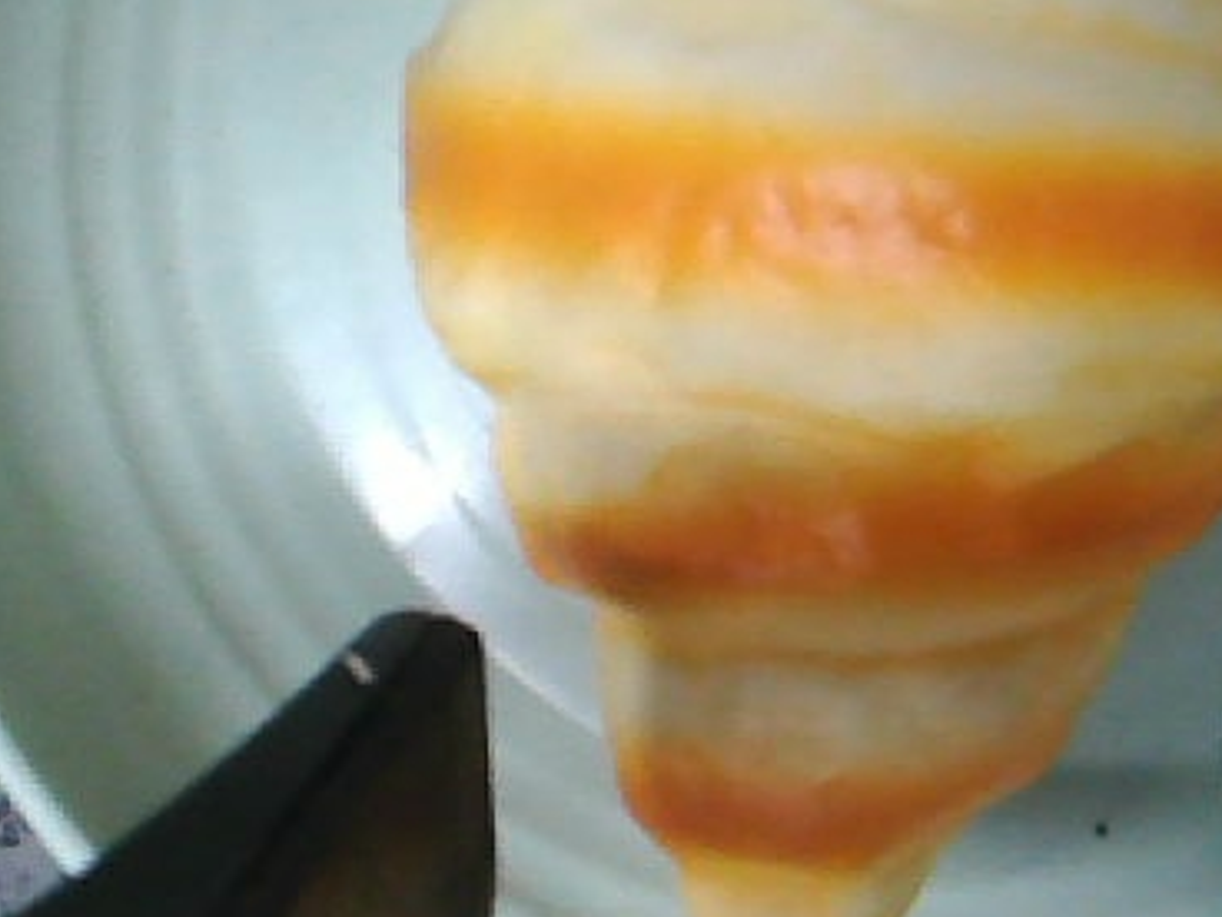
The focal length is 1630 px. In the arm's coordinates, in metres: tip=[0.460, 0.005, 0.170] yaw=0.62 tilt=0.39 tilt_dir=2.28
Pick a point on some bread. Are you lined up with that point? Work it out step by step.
Bread: pixel (891, 220)
Spot straight below the gripper: (866, 685)
Gap right in the picture ≈ 0.003 m
Gap up in the picture ≈ 0.036 m
Picture right, in the arm's axes = (cos(yaw), sin(yaw)) = (cos(0.62), sin(0.62)) = (0.814, 0.581)
Picture up, in the arm's axes = (-sin(yaw), cos(yaw)) = (-0.581, 0.814)
Move = gap right × picture right + gap up × picture up = 0.003 × (0.814, 0.581) + 0.036 × (-0.581, 0.814) = (-0.018, 0.031) m
Goal = tip + move = (0.460, 0.005) + (-0.018, 0.031) = (0.442, 0.036) m
Distance to move = √((-0.018)² + 0.031²) = 0.036 m
Lined up (within 0.02 m)? 0.036 ≥ 0.02, so no
